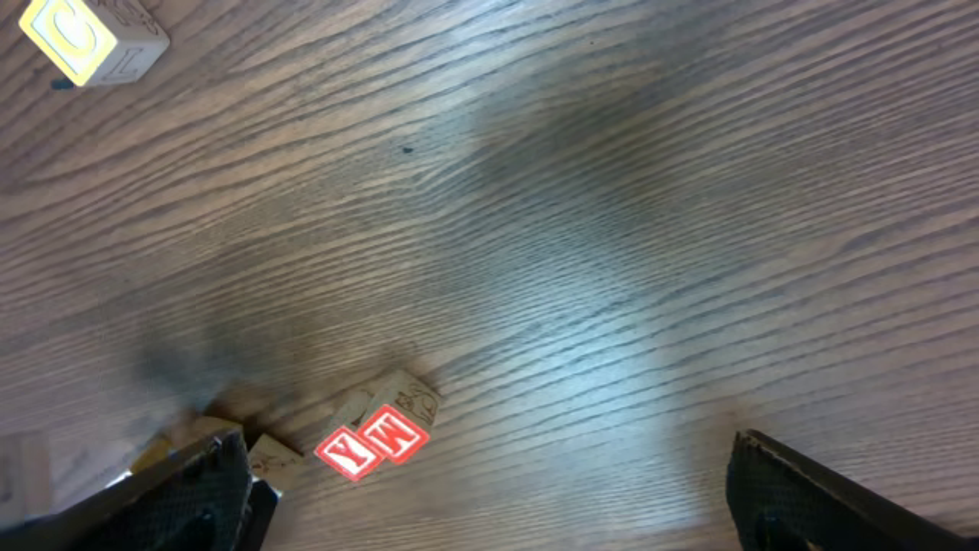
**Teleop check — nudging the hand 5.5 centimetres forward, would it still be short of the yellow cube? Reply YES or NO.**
YES

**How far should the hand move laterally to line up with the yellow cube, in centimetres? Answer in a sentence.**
The TCP must translate sideways to align with the yellow cube, by 14.8 centimetres left.

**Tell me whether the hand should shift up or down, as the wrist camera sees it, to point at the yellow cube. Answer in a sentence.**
In this camera frame, the fingers aim at the yellow cube once they move up.

